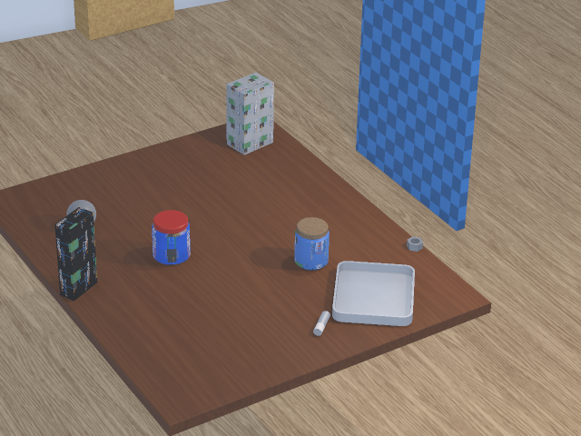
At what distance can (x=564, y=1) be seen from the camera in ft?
20.573

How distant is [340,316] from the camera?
3.440 meters

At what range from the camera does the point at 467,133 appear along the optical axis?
4.754 m

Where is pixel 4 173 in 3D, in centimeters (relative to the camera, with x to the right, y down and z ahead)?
(-90.4, -14.2, 517.6)

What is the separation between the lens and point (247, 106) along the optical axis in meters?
3.932

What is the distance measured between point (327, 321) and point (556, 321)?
52.32 inches

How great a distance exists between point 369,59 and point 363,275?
5.342 ft

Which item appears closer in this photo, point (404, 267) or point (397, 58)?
point (404, 267)

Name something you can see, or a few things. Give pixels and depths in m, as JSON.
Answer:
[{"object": "battery", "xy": [321, 322], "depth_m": 3.414}, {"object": "box", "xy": [250, 113], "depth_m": 3.948}]

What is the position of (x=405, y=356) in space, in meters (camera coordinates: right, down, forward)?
(0.312, 0.376, 4.434)

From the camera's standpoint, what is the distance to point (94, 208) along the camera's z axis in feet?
12.172

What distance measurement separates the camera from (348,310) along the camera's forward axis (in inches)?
136.89

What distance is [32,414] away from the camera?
13.805 feet

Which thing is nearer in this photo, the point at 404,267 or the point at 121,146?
the point at 404,267

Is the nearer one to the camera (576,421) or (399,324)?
(399,324)

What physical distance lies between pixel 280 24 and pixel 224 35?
0.732 ft

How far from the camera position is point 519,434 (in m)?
4.175

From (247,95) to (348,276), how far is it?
586 mm
